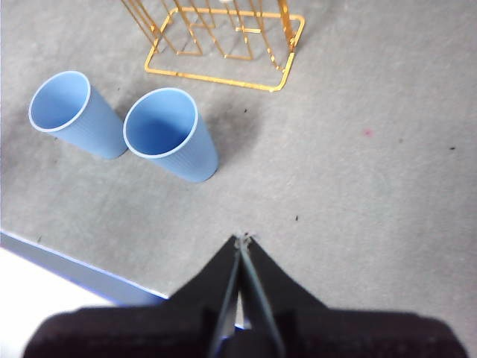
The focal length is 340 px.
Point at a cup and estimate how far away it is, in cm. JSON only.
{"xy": [68, 110], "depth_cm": 44.8}
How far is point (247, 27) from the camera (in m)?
0.51
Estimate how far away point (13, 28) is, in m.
0.66
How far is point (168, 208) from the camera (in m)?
0.43
